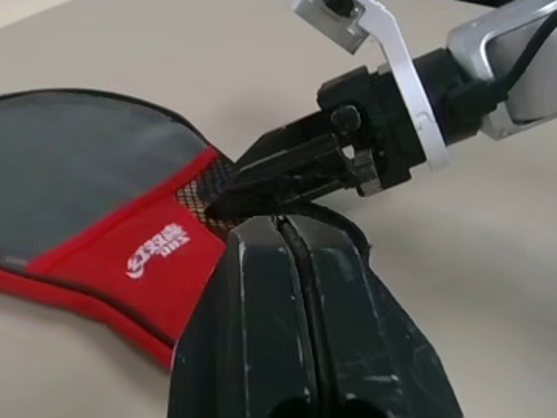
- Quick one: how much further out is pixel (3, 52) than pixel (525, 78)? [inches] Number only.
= 8.3
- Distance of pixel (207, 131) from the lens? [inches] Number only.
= 16.5
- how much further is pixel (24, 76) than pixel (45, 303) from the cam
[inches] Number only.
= 7.5
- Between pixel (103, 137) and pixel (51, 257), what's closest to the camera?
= pixel (51, 257)
